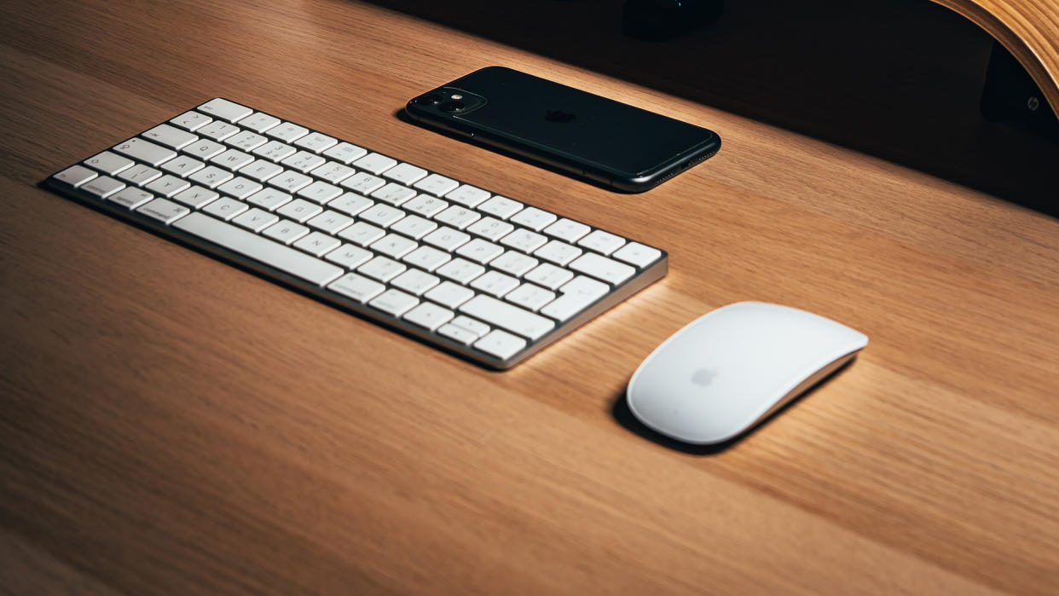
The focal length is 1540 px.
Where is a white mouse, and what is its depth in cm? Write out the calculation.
Location: (736, 369)
Edges: (630, 407), (859, 332)
Size in pixels = sqrt((859 - 630)^2 + (407 - 332)^2) = 241 px
Real size: about 9.0 cm
Depth = focal length * real size / size in pixels = 1540 * 9.0 / 241 = 57.5 cm
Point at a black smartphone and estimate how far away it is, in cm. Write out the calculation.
Location: (565, 128)
Edges: (413, 99), (709, 156)
Size in pixels = sqrt((709 - 413)^2 + (156 - 99)^2) = 301 px
Real size: about 14.6 cm
Depth = focal length * real size / size in pixels = 1540 * 14.6 / 301 = 74.7 cm
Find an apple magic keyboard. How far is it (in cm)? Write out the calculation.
Location: (364, 228)
Edges: (55, 174), (627, 297)
Size in pixels = sqrt((627 - 55)^2 + (297 - 174)^2) = 585 px
Real size: about 25.2 cm
Depth = focal length * real size / size in pixels = 1540 * 25.2 / 585 = 66.3 cm
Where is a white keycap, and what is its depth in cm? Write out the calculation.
Location: (259, 248)
Edges: (141, 207), (338, 275)
Size in pixels = sqrt((338 - 141)^2 + (275 - 207)^2) = 208 px
Real size: about 8.9 cm
Depth = focal length * real size / size in pixels = 1540 * 8.9 / 208 = 65.9 cm
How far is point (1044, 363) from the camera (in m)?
0.601
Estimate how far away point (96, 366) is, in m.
0.607
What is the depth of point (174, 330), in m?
0.624
